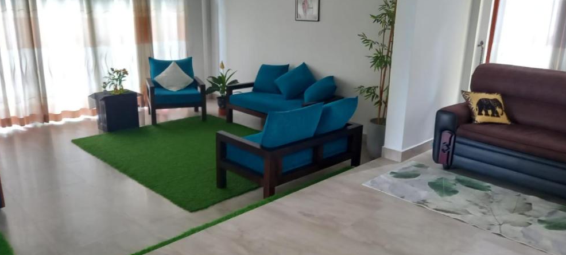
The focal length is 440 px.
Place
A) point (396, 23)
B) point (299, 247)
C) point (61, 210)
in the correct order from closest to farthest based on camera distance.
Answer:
point (299, 247), point (61, 210), point (396, 23)

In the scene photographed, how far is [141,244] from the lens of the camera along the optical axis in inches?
117

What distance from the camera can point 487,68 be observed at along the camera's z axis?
438 centimetres

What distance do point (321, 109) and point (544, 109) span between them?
6.89 feet

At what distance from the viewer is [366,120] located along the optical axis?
544 cm

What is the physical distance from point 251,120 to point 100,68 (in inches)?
90.1

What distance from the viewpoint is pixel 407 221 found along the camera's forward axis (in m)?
3.19

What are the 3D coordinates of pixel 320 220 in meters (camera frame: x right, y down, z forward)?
(0.27, 0.67, 3.19)

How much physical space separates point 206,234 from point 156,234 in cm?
39

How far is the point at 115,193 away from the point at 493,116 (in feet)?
11.4

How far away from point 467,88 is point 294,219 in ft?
9.66

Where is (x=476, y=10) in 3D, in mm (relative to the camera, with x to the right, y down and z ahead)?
(2102, -1267, 4759)

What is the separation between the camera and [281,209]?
3.34 metres

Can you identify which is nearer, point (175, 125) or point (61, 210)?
point (61, 210)

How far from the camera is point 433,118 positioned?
486 centimetres

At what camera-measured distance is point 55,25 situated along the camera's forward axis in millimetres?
5863

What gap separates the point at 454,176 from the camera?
4.05 meters

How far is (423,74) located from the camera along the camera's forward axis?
14.5ft

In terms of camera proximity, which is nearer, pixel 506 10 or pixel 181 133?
pixel 506 10

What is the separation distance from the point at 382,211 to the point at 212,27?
16.5 feet

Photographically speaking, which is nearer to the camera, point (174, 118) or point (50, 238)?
point (50, 238)

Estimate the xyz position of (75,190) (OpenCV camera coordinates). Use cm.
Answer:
(-181, 55, 385)

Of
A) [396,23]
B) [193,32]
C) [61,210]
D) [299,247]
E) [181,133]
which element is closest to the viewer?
[299,247]
